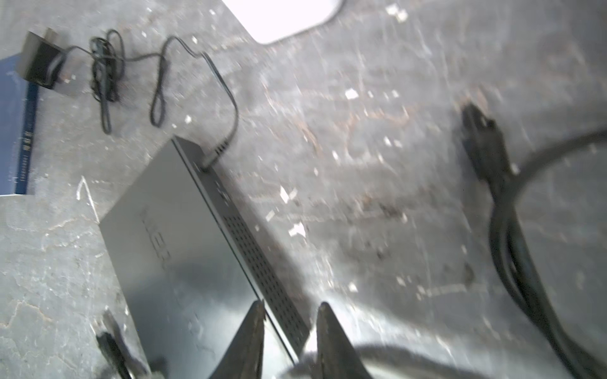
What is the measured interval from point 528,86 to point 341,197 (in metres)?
0.106

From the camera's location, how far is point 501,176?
3.78 inches

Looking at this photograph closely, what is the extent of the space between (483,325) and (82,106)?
15.64 inches

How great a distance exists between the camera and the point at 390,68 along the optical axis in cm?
13.1

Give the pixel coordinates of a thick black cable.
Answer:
(499, 196)

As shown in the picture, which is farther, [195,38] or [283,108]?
[195,38]

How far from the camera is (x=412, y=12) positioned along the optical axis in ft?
0.423

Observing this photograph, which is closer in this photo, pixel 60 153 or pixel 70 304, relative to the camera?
pixel 70 304

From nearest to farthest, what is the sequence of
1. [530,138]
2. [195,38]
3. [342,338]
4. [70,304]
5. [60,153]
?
[342,338]
[530,138]
[195,38]
[70,304]
[60,153]

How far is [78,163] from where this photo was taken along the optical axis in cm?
24.1

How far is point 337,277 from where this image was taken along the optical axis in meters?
0.131

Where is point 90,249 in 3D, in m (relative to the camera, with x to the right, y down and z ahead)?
(-0.206, 0.057, 0.219)

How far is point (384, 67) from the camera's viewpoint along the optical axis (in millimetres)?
132

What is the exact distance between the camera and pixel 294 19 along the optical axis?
0.467 ft

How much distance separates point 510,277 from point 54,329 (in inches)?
15.36

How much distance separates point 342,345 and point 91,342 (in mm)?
269

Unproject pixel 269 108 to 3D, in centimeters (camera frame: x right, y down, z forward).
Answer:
(-1.6, -5.7, 15.8)

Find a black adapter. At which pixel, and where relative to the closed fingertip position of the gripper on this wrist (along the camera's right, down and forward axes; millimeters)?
[39,62], offset (-302, -196, 162)

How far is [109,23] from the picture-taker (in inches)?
9.57
